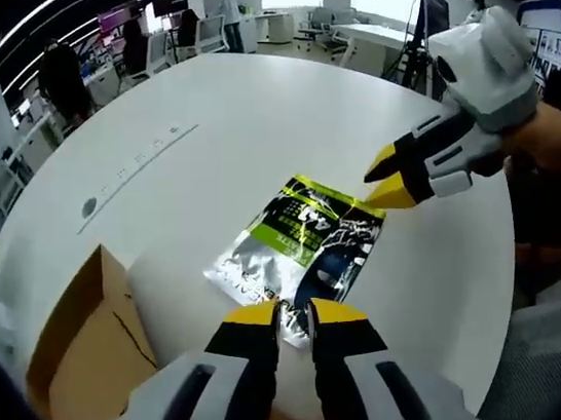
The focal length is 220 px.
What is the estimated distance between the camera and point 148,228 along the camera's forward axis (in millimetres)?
235

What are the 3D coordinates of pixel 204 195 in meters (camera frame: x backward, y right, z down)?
(-0.258, -0.094, -0.017)

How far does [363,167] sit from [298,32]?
4870mm

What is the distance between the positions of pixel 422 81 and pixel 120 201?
7.015 ft

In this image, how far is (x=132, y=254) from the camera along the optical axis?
8.43 inches

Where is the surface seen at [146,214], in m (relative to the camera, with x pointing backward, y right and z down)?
(-0.247, -0.177, 0.006)

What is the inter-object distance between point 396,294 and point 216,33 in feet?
10.167

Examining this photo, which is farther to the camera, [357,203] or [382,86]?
[382,86]

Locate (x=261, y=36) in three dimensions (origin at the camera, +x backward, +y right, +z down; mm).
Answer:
(-3520, -484, -3668)

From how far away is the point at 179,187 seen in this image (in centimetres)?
27.0

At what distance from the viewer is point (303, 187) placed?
0.253 metres

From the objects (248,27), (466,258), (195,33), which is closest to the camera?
(466,258)

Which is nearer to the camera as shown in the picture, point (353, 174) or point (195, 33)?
point (353, 174)

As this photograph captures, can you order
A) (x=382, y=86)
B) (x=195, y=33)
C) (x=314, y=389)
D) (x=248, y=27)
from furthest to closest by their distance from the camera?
(x=248, y=27) > (x=195, y=33) > (x=382, y=86) > (x=314, y=389)

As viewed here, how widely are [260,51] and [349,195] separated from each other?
4177mm

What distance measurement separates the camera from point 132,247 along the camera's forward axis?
219 millimetres

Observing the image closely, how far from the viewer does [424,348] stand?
0.452ft

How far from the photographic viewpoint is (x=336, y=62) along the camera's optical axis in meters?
2.703

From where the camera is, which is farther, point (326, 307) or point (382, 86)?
point (382, 86)

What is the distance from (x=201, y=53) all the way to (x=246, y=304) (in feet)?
9.457

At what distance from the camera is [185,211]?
24.6 centimetres

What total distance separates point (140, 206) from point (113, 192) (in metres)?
0.086

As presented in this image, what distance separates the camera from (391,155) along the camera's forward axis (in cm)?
18.1
